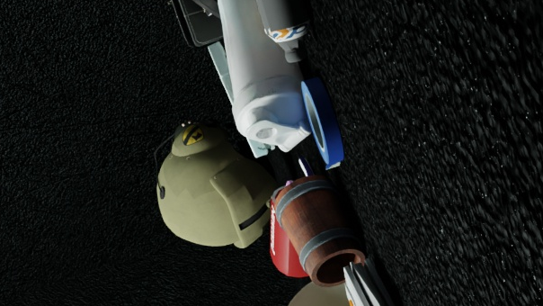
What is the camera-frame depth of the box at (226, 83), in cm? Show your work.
Edges: (210, 44), (265, 156)
True size across the line of sight ~ 16.9 cm
Size in pixels = sqrt((265 - 210)**2 + (156 - 44)**2) = 125 px
Focal length ~ 820 px
Distance = focal length * true size / size in pixels = 820 * 16.9 / 125 = 110.9 cm
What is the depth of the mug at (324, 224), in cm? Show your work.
Edges: (284, 185), (343, 282)
True size across the line of sight ~ 13.4 cm
Size in pixels = sqrt((343 - 284)**2 + (282 - 185)**2) = 114 px
Distance = focal length * true size / size in pixels = 820 * 13.4 / 114 = 96.4 cm
